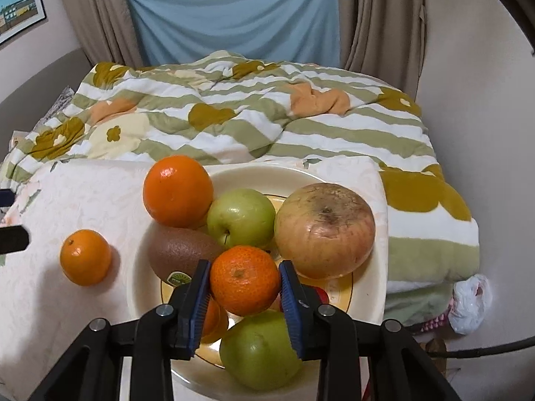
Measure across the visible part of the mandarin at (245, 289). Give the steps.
Actual span ~ 3.5 cm
Edges: (245, 245), (245, 316)
Span in the image = 316 - 245 = 71 px
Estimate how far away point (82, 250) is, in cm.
16.8
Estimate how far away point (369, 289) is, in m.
0.140
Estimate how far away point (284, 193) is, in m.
0.218
